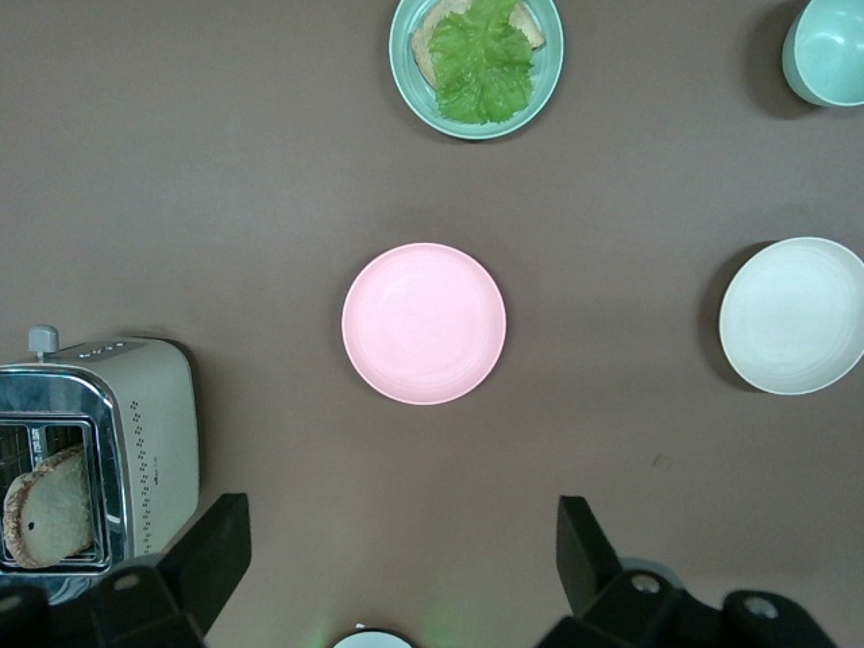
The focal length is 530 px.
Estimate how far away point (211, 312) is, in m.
0.65
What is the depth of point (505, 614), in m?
0.71
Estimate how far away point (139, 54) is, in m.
0.60
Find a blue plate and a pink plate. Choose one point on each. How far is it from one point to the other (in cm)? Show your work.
Blue plate: pixel (419, 93), depth ≈ 60.3 cm
Pink plate: pixel (424, 320), depth ≈ 64.7 cm
Offset in the image plane ≈ 26.2 cm
Depth offset = 64.7 − 60.3 = 4.4 cm
Distance = √(offset in the image plane² + depth offset²) = √(26.2² + 4.4²) = 26.6 cm
